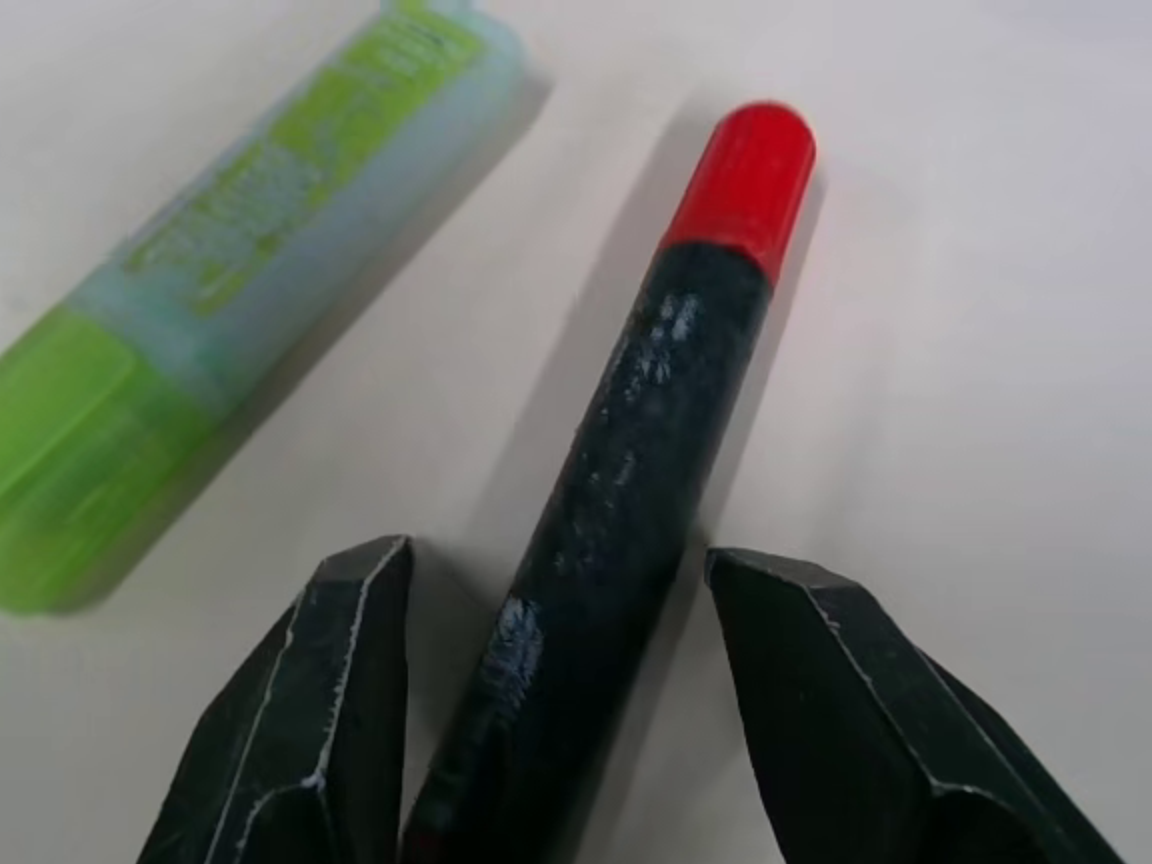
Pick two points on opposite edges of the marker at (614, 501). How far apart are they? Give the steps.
Physical size ≈ 1.7 cm
Opposite edges: (558, 477), (686, 533)
Size in the image = √((686 − 558)² + (533 − 477)²) = 140 px
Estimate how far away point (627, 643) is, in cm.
8.9
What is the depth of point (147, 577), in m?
0.10
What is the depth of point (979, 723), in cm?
6.4
